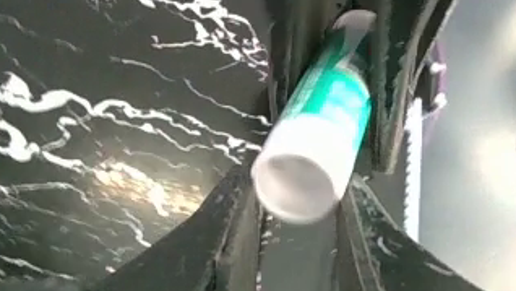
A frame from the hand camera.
> Measure the width of the glue stick from the image. Answer in cm. Round it. Return JSON.
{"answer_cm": 2}
> What distance separates the glue stick from the camera, in cm? Round it. Return JSON.
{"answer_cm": 12}
